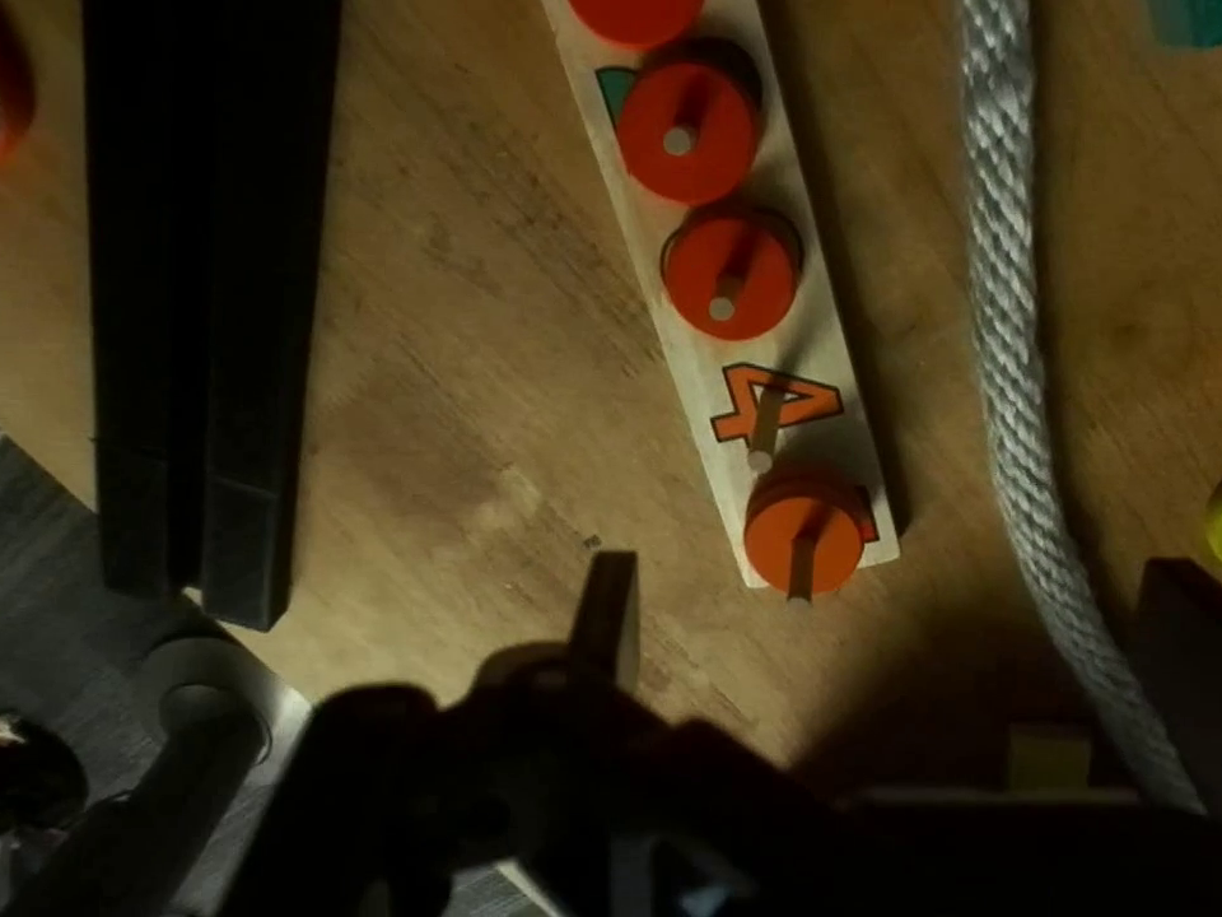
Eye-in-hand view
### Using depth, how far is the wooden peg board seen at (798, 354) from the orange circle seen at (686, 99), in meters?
0.077 m

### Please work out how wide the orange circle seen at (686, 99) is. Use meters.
0.036 m

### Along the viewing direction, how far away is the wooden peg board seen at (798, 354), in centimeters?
27.3 cm

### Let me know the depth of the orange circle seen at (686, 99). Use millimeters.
235 mm

